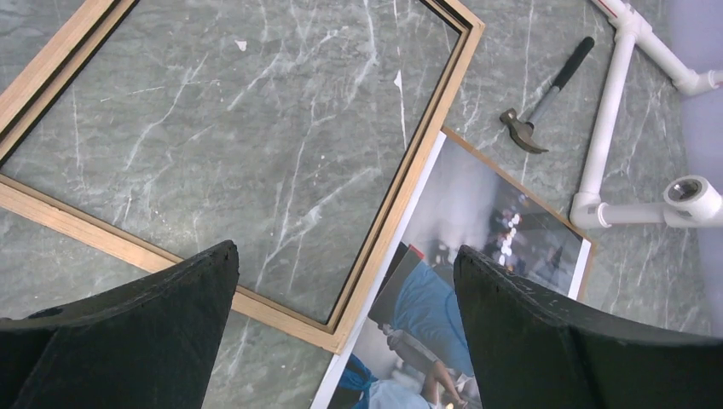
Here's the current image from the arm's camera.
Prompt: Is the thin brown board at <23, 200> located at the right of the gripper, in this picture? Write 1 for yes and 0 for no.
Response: 0

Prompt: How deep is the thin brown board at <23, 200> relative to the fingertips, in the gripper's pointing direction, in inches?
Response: 3.5

